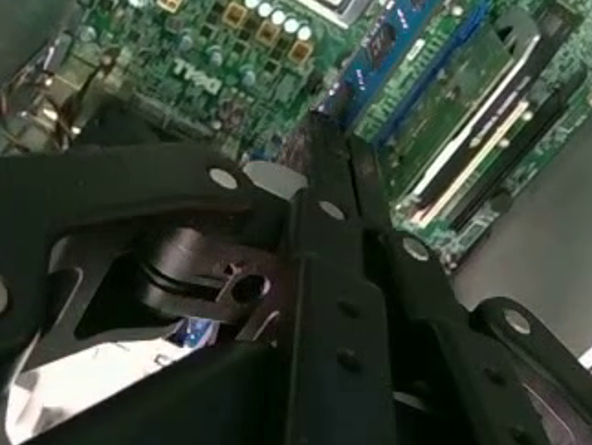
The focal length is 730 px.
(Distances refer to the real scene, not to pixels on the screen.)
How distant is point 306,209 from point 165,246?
2.7 cm

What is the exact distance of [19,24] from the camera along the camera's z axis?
0.276 metres

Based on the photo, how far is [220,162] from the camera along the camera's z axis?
0.123 m

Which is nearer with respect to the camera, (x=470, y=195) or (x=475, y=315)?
(x=475, y=315)

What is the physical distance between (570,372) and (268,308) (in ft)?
0.170

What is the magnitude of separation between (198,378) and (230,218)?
0.040 m

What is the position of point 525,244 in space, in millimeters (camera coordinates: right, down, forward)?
(118, 11, 377)

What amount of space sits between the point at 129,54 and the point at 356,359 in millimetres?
310

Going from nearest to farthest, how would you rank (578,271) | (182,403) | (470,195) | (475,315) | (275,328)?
(182,403)
(275,328)
(475,315)
(578,271)
(470,195)

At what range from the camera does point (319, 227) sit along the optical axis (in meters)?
0.122

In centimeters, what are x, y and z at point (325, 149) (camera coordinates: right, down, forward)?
(0.6, -1.5, 15.2)

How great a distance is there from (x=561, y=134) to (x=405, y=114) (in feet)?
0.280

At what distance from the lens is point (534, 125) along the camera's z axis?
370 millimetres

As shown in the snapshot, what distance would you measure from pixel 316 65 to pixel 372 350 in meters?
0.291

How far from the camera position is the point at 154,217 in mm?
104

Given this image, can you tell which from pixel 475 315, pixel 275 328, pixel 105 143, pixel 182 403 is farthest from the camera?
pixel 105 143

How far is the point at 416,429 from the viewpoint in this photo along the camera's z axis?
0.094 meters

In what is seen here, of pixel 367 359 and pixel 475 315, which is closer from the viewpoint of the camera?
pixel 367 359

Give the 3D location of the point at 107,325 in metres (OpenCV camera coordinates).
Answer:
(-0.028, 0.015, 0.108)

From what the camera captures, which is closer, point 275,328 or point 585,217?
point 275,328

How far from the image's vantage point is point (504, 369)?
0.331ft

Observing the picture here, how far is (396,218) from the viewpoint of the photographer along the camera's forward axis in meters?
0.409

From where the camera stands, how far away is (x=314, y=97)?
0.374m
